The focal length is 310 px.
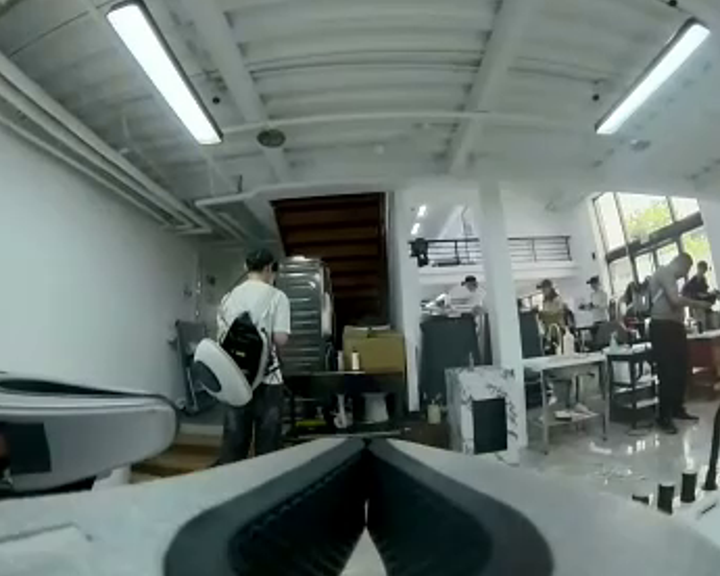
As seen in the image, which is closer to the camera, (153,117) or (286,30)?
(286,30)

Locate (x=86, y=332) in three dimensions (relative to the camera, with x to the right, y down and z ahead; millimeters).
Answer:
(-2342, 388, 2220)

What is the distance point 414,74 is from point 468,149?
0.924 metres

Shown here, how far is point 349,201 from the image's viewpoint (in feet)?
11.838

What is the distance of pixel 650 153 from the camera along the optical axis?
8.663 feet

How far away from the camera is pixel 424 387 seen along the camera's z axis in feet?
10.040

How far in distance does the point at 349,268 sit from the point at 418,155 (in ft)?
5.915

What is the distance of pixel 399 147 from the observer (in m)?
2.882

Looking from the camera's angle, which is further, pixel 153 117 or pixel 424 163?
pixel 424 163

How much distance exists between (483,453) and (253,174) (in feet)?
11.184

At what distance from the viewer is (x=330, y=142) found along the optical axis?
2.780m

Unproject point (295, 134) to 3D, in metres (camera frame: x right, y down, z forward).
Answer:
(-0.576, -1.354, 2.606)

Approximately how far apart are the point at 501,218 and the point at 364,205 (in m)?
1.549

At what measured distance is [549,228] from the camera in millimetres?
5400

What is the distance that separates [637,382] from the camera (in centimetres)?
260.8

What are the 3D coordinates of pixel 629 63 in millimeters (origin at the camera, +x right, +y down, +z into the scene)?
(1991, -1672, 1600)

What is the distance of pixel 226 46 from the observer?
5.039 ft

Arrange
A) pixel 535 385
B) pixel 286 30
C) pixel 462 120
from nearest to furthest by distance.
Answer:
1. pixel 286 30
2. pixel 462 120
3. pixel 535 385

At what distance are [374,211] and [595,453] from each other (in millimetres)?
3301

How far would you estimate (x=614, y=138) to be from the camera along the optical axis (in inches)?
99.52

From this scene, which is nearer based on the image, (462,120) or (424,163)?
(462,120)

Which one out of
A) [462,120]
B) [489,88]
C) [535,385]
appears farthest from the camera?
[535,385]

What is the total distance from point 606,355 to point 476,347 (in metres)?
1.320
